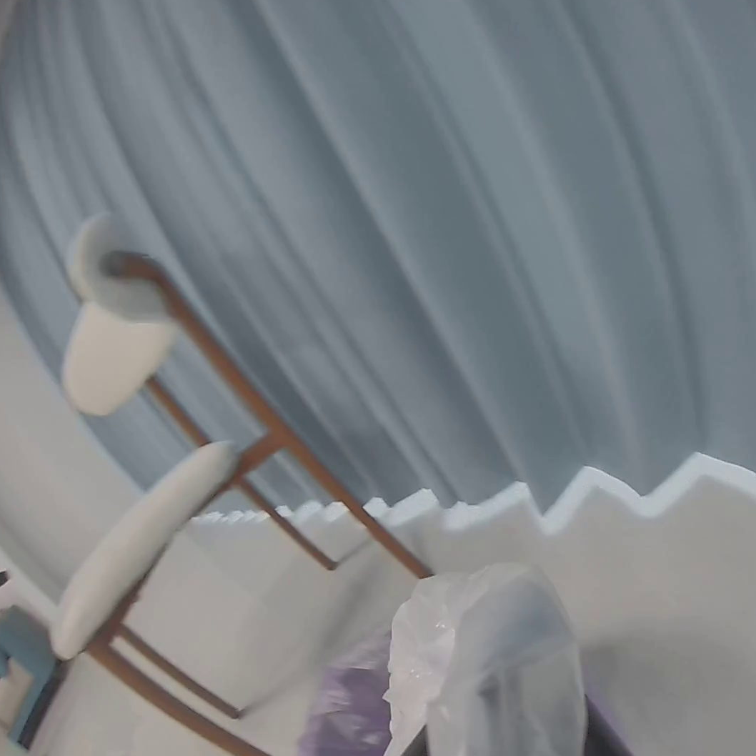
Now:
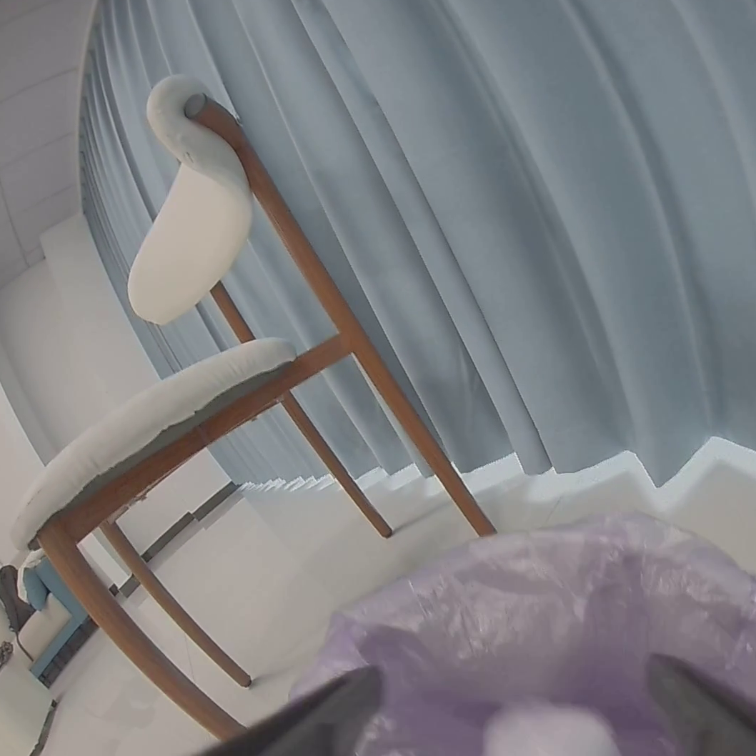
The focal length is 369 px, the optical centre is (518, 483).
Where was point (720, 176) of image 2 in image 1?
[563, 280]
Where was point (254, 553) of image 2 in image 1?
[209, 593]
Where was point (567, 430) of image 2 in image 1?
[467, 472]
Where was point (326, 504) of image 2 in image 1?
[267, 540]
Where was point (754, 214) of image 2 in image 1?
[589, 315]
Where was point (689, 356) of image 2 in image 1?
[557, 410]
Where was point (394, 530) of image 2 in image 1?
[336, 563]
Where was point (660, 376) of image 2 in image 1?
[532, 433]
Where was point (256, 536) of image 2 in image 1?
[206, 576]
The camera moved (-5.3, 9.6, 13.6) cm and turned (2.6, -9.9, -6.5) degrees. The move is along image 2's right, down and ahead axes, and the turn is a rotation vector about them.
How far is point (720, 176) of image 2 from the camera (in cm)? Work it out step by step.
Same point in image 1: (563, 280)
Lens distortion: too large to triangulate
Depth by eye ~ 28.4 cm
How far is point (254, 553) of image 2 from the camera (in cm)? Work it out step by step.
Same point in image 1: (209, 593)
Lens distortion: too large to triangulate
Depth by eye ~ 114.2 cm
